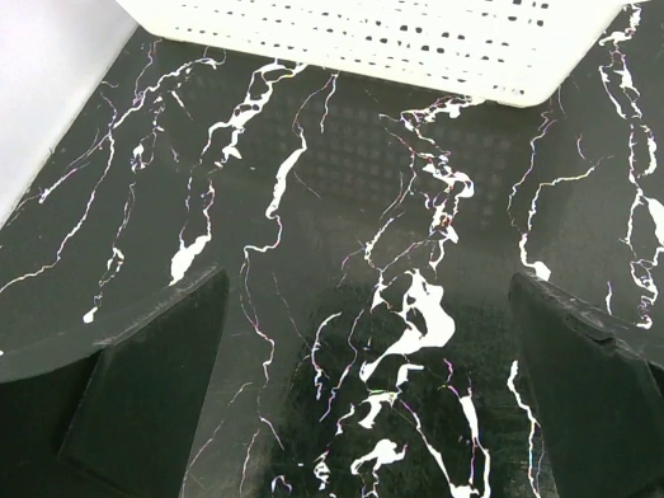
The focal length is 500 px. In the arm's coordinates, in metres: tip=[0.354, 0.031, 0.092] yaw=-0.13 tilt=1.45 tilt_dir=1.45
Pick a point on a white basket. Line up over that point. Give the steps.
White basket: pixel (486, 6)
Spot straight below the gripper: (380, 371)
Gap right in the picture ≈ 0.050 m
Gap up in the picture ≈ 0.132 m
Picture right, in the arm's axes = (cos(yaw), sin(yaw)) = (cos(-0.13), sin(-0.13)) = (0.992, -0.130)
Picture up, in the arm's axes = (-sin(yaw), cos(yaw)) = (0.130, 0.992)
Move = gap right × picture right + gap up × picture up = 0.050 × (0.992, -0.130) + 0.132 × (0.130, 0.992) = (0.067, 0.124) m
New position = tip + move = (0.354, 0.031) + (0.067, 0.124) = (0.421, 0.155) m
Distance to move = √(0.067² + 0.124²) = 0.141 m
Lined up before the move (within 0.02 m)? 0.141 ≥ 0.02, so no
